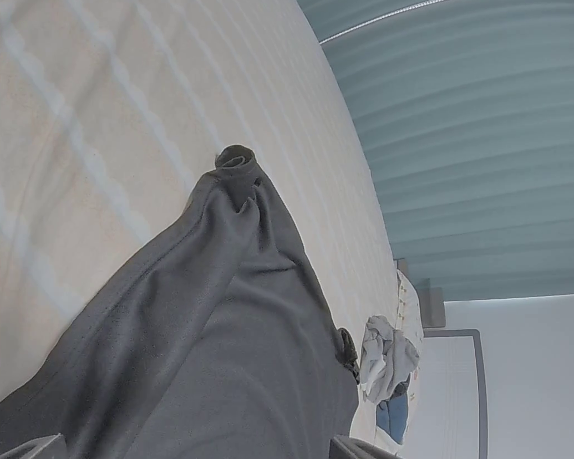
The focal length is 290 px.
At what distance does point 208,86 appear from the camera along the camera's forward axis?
0.314 meters

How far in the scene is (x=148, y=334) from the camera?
0.155 meters

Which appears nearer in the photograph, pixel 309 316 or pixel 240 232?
pixel 240 232

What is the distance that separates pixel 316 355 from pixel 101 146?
389 mm

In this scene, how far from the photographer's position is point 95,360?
0.125 metres

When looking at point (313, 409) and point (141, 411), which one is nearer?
point (141, 411)

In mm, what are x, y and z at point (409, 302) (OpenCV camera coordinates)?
(629, 336, 1440)

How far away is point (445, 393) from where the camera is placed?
130.6 cm

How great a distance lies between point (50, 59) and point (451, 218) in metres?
1.910

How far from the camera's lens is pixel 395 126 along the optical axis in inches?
61.22

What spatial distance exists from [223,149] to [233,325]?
186 mm

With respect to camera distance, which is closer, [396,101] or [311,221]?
[311,221]

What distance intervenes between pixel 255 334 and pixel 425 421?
1414 millimetres

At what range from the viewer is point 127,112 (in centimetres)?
20.2

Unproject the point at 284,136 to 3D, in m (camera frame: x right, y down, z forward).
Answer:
(0.000, -0.149, 0.476)

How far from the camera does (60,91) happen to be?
0.152m

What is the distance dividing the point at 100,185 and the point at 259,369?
0.235 metres

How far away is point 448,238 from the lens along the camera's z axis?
5.796 ft

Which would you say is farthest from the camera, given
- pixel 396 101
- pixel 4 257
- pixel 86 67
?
pixel 396 101

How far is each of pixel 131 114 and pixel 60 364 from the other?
193 mm

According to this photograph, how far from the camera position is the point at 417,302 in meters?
1.490

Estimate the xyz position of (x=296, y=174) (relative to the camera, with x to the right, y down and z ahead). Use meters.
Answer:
(0.017, -0.088, 0.485)

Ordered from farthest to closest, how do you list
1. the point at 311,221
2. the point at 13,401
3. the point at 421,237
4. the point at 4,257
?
the point at 421,237
the point at 311,221
the point at 4,257
the point at 13,401
